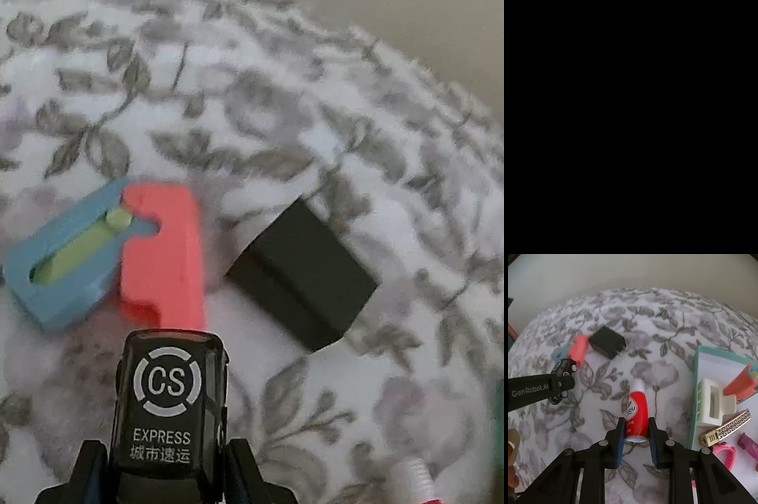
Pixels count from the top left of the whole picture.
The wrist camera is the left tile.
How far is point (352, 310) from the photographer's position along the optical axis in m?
0.162

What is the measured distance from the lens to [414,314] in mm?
203

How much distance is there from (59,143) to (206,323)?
0.111 m

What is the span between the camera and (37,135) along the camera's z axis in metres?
0.182

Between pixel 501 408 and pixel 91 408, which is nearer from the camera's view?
pixel 91 408

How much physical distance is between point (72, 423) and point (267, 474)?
0.074 meters

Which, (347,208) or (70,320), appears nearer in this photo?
(70,320)

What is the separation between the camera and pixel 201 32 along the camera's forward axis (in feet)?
0.874

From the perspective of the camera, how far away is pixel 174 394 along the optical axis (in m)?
0.098

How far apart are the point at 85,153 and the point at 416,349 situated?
0.598 ft

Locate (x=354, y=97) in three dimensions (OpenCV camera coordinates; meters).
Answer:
(0.075, -0.110, 0.280)

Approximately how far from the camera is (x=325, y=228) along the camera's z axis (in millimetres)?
173

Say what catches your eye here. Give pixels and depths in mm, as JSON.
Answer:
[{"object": "black toy car", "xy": [168, 457], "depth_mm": 90}, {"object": "clip", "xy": [107, 257], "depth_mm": 147}]

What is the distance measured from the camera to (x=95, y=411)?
0.133 m

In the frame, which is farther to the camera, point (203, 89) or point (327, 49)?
point (327, 49)

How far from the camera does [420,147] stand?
27.8 centimetres

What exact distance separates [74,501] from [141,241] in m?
0.097

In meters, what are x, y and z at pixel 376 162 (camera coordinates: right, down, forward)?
(0.076, -0.056, 0.246)
